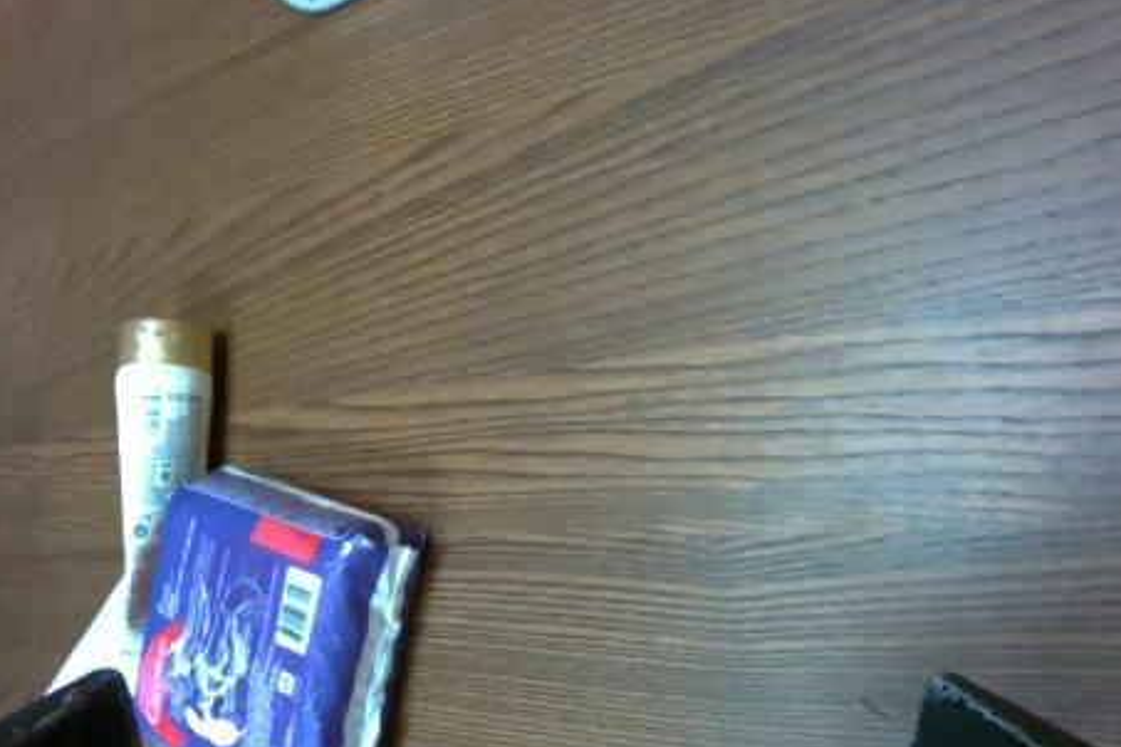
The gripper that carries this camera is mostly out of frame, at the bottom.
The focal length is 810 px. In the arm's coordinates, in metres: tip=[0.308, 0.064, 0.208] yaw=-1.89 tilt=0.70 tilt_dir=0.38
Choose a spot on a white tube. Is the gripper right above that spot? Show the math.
White tube: at (167, 347)
Where the gripper would land: (812, 566)
Gap right in the picture ≈ -0.308 m
Gap up in the picture ≈ 0.099 m
Picture right, in the arm's axes = (cos(yaw), sin(yaw)) = (cos(-1.89), sin(-1.89)) = (-0.314, -0.949)
Picture up, in the arm's axes = (-sin(yaw), cos(yaw)) = (0.949, -0.314)
Move = gap right · picture right + gap up · picture up = -0.308 · (-0.314, -0.949) + 0.099 · (0.949, -0.314) = (0.191, 0.261) m
Goal = tip + move = (0.308, 0.064) + (0.191, 0.261) = (0.499, 0.325) m
Distance to move = √(0.191² + 0.261²) = 0.323 m
Lined up (within 0.02 m)? 0.323 ≥ 0.02, so no
